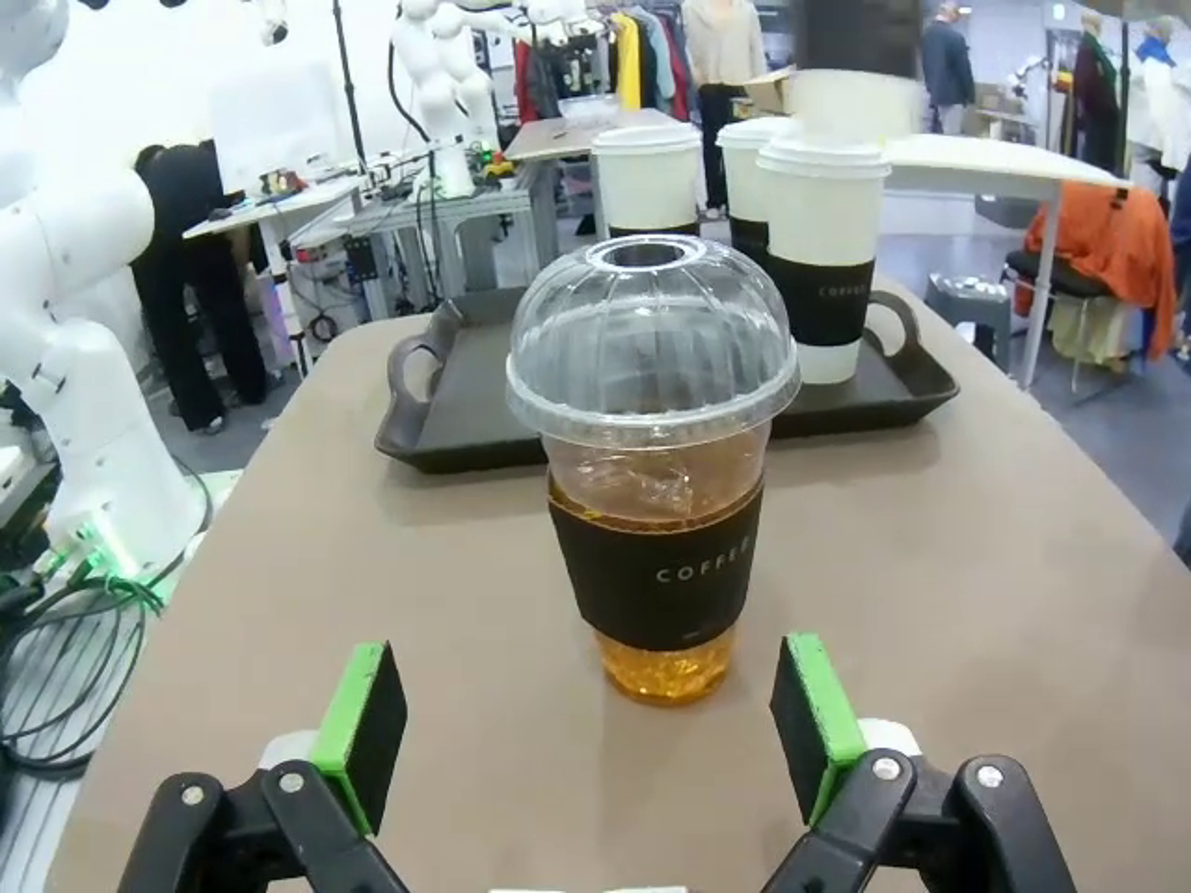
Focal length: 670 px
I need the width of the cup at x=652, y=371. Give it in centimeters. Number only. 7
